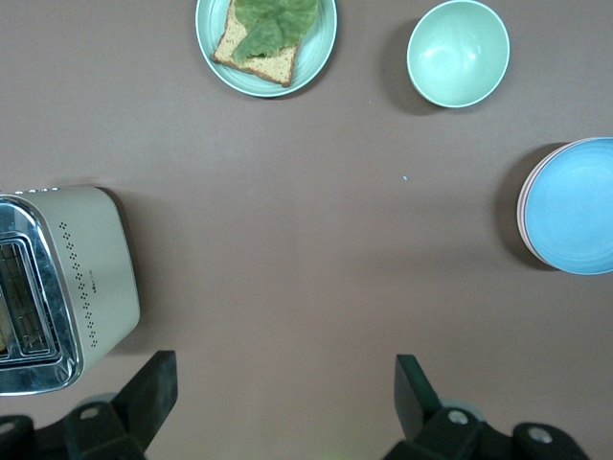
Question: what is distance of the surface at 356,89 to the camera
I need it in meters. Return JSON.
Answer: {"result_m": 0.549}

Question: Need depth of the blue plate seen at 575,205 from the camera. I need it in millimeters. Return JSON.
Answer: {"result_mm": 549}

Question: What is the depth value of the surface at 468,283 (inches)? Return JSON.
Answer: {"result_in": 23.5}

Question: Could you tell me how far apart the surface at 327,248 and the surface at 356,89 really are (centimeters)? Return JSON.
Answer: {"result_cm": 24.5}

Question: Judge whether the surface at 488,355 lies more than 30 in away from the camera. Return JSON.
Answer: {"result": false}

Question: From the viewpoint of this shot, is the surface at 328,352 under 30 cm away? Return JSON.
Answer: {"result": false}

